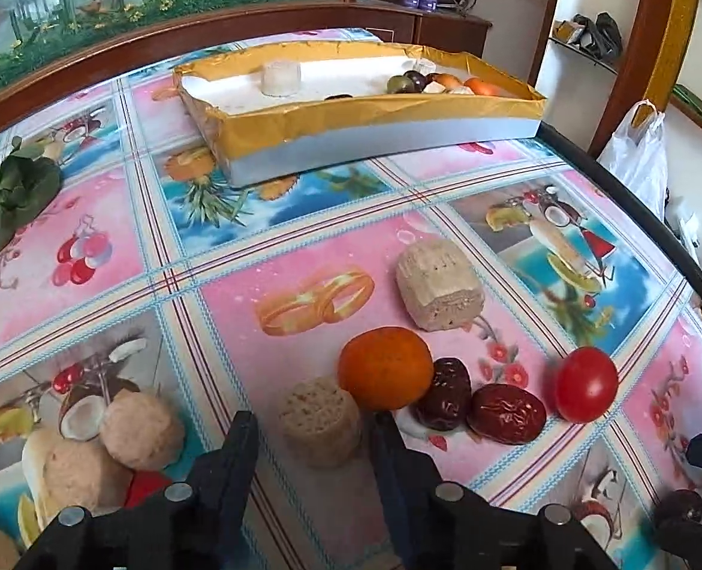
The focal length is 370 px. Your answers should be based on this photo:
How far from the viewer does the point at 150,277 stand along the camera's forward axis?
0.159 m

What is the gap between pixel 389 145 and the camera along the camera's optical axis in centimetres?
23.4

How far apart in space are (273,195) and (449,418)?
151mm

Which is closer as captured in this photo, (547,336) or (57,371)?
(57,371)

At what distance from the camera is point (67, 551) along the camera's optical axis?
0.135 ft

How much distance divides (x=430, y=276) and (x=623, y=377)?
122 mm

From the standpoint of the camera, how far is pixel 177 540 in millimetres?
55

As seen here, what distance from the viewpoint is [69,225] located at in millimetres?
181

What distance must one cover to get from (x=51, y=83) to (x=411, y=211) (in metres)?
1.109

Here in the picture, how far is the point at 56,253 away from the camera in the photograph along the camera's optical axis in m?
0.166

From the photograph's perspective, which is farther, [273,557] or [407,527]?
[273,557]

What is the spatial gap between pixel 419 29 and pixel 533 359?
134.1cm

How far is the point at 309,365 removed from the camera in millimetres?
139

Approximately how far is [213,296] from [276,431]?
67 mm

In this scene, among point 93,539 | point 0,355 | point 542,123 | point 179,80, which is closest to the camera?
point 93,539

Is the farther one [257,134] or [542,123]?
[542,123]

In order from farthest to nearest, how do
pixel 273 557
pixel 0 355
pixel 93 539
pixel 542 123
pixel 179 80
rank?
pixel 542 123 → pixel 179 80 → pixel 0 355 → pixel 273 557 → pixel 93 539

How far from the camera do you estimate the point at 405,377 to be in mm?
113

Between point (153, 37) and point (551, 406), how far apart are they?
1186mm

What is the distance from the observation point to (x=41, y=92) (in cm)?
65.3

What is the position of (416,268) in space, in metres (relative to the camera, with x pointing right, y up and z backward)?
(0.026, 0.007, -0.143)

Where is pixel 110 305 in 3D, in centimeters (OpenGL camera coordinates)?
(-11.1, -0.7, -14.6)

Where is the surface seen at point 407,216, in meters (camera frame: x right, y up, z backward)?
(0.031, 0.038, -0.201)
